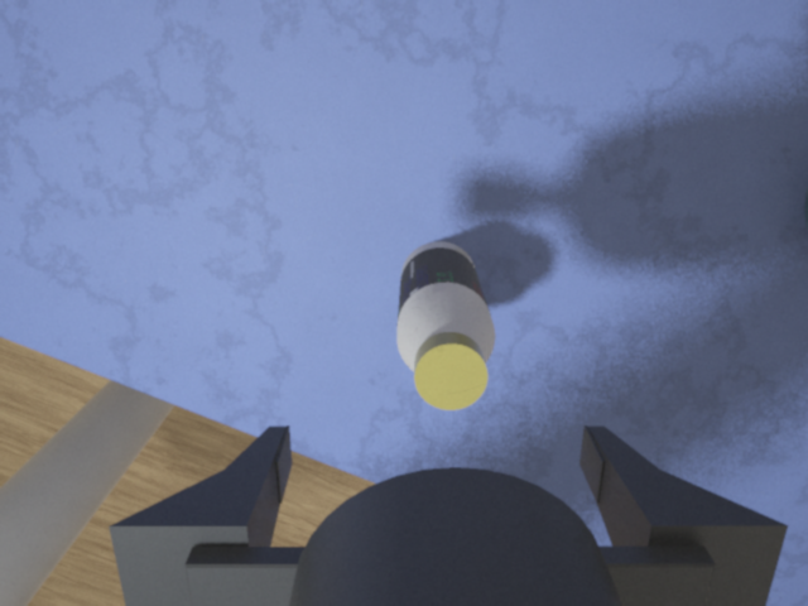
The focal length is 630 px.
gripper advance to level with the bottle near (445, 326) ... 9.5 cm
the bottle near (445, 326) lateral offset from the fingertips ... right 0.9 cm
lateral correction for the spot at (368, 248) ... left
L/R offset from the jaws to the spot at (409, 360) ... left 0.6 cm
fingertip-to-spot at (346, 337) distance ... 22.6 cm
